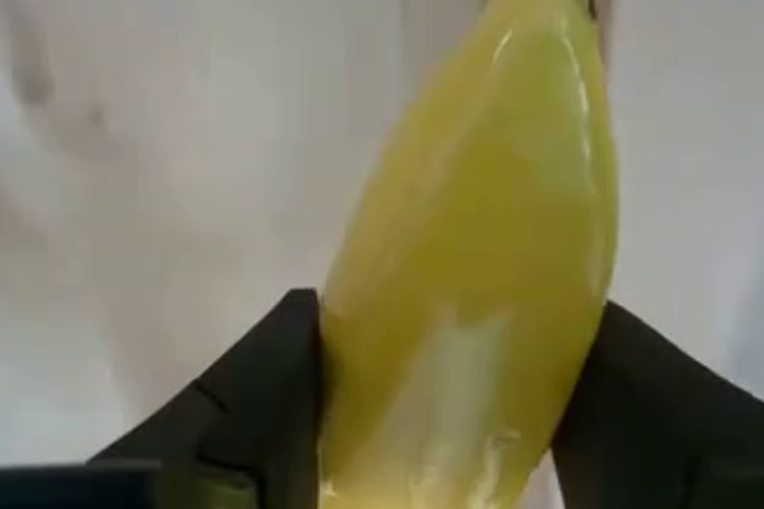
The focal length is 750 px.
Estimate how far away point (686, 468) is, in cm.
6.2
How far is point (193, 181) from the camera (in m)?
0.186
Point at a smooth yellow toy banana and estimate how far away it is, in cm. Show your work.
Location: (466, 290)
Edge pixels: (344, 245), (588, 345)
Span in pixels = sqrt((588 - 344)^2 + (345 - 245)^2) = 264 px
True span ≈ 3.1 cm
Depth = focal length * true span / span in pixels = 750 * 3.1 / 264 = 8.8 cm
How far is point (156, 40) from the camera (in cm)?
16.6
